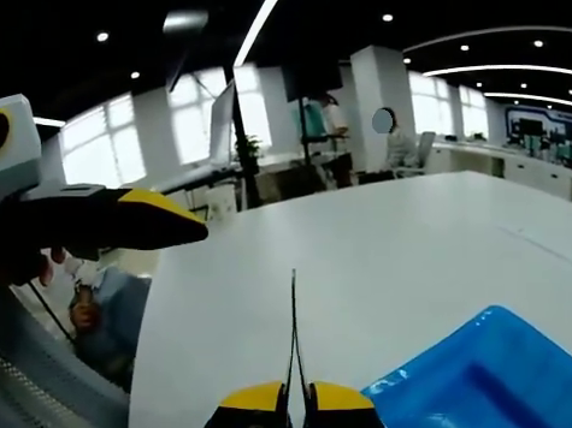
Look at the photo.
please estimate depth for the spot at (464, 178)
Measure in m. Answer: 0.75
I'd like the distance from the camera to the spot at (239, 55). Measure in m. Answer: 3.36
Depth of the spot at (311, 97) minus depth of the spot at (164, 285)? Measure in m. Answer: 1.45
